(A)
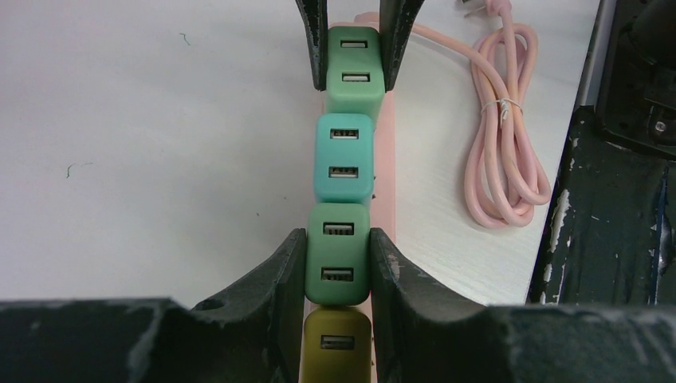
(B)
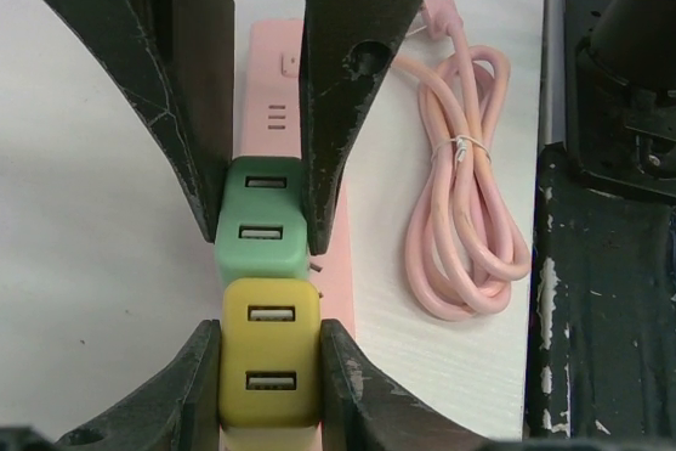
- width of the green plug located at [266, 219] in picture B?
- Around 0.9 inches.
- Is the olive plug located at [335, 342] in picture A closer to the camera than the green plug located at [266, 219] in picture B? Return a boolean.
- True
